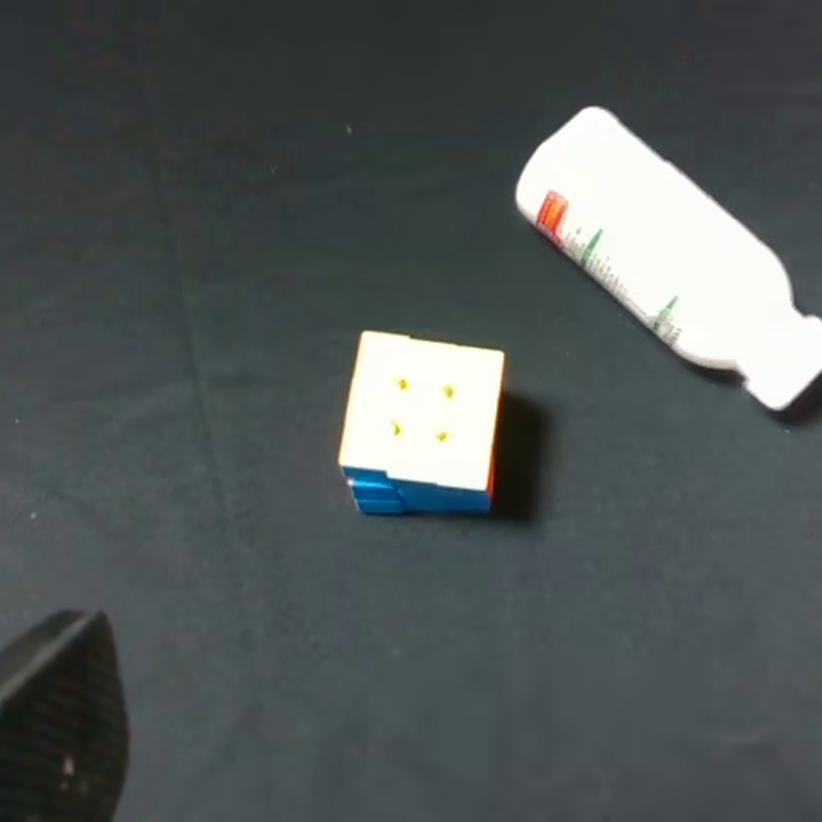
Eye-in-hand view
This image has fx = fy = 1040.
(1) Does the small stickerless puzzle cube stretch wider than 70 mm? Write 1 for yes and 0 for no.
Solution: 0
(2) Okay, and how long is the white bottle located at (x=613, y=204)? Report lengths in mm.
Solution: 148
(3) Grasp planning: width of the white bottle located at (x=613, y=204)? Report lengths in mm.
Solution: 55
